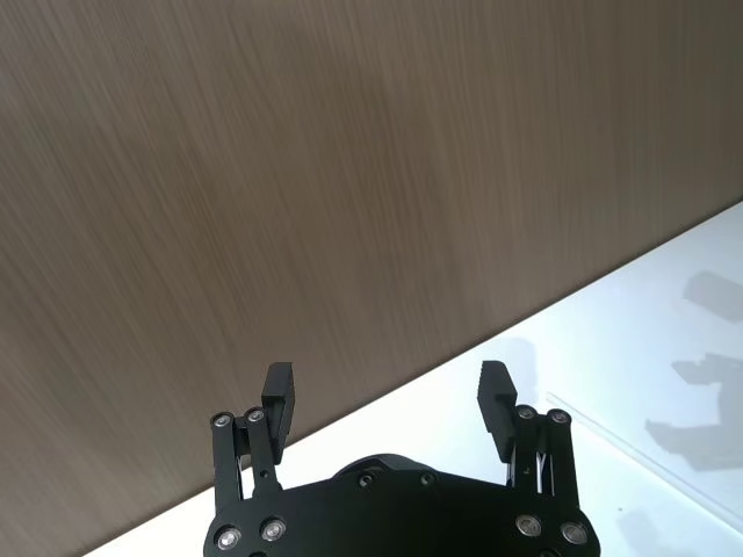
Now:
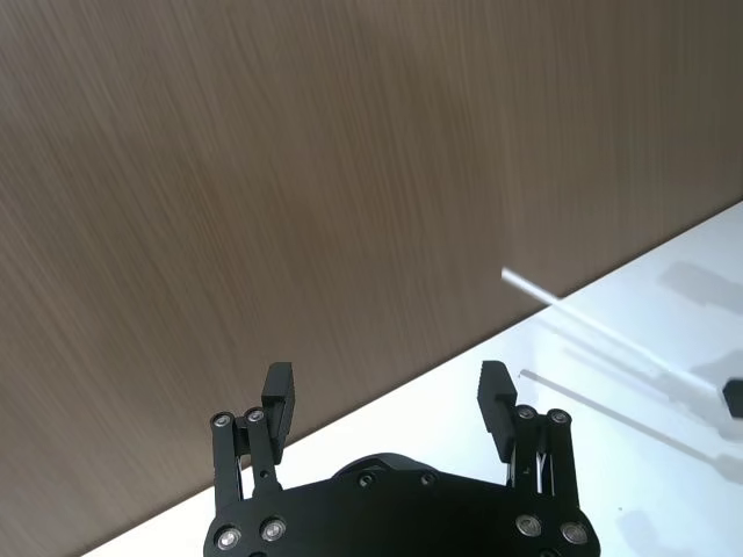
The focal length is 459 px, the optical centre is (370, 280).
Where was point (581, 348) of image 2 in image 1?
[580, 349]
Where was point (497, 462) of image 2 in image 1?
[497, 462]
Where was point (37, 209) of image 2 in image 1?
[37, 209]
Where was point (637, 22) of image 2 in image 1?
[637, 23]
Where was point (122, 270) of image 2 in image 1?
[122, 271]
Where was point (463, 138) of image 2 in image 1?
[463, 139]
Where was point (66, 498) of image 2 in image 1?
[66, 498]
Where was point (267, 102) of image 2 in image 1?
[267, 103]
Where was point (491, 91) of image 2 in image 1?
[491, 91]
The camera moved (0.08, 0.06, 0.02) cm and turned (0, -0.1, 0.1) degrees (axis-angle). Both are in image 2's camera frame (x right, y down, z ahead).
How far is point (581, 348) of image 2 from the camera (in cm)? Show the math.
Match in image 1: (580, 349)
Lens distortion: small
With the camera's turn undone = (580, 349) rotated by (0, 0.1, -0.1) degrees = (581, 349)
Disparity in y = 349 - 348 = 1 px, too small to triangulate
Estimated depth ~ 47.0 cm
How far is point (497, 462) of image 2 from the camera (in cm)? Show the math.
Match in image 1: (497, 462)
Lens distortion: small
With the camera's turn undone = (497, 462) rotated by (0, 0.1, -0.1) degrees = (498, 462)
Disparity in x = 498 - 497 = 1 px, too small to triangulate
Estimated depth ~ 37.3 cm
